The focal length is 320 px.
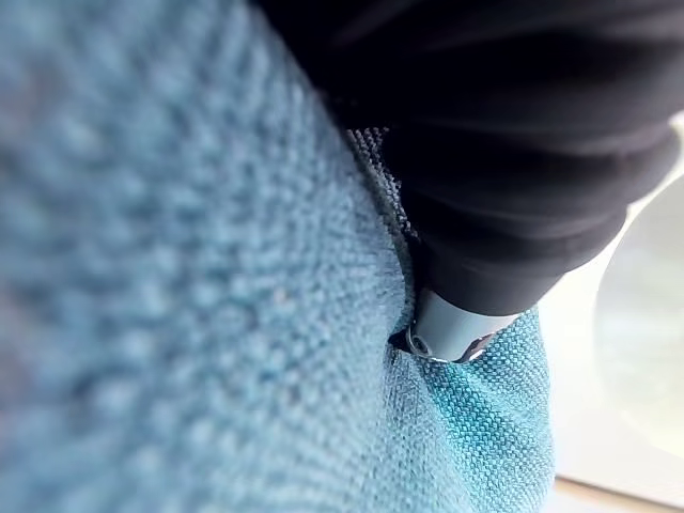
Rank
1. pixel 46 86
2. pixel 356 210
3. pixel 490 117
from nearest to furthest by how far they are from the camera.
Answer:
pixel 46 86 < pixel 490 117 < pixel 356 210

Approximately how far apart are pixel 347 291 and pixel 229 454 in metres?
0.044

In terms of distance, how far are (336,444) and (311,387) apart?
0.018 m

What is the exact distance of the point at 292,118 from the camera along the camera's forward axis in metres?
0.064

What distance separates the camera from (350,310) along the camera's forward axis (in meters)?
0.086

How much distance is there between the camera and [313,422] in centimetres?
7.4

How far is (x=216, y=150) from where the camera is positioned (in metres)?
0.054

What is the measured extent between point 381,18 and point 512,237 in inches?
1.91

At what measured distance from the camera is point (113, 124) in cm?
4.5

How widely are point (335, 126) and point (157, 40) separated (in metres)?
0.039

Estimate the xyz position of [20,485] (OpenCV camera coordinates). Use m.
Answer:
(-0.041, 0.027, 0.039)

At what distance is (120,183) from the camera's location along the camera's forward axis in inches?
1.84

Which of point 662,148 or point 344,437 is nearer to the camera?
point 662,148

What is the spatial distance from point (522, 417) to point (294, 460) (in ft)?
0.242

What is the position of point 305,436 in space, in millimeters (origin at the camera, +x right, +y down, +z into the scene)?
(-10, 38, 72)

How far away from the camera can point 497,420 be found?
110 mm

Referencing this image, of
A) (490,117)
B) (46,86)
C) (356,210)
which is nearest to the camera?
(46,86)

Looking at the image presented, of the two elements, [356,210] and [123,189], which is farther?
[356,210]

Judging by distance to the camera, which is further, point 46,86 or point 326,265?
point 326,265

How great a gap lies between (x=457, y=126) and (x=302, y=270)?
0.148 ft

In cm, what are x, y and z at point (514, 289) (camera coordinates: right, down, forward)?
(4.2, 0.6, 8.4)

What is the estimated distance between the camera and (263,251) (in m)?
0.063

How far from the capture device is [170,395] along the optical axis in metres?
0.051
